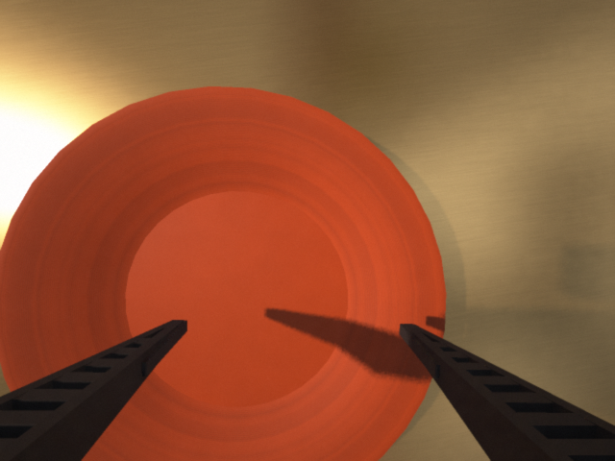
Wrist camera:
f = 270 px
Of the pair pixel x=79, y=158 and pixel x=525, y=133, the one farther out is pixel x=525, y=133.
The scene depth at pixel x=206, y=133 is 0.123 meters.
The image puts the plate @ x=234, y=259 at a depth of 0.139 meters.
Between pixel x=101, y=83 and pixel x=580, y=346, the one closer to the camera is pixel x=101, y=83.
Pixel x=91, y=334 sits 0.130 meters from the camera.
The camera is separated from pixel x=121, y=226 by 0.130 meters.
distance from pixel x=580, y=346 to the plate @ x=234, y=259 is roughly 0.208 meters
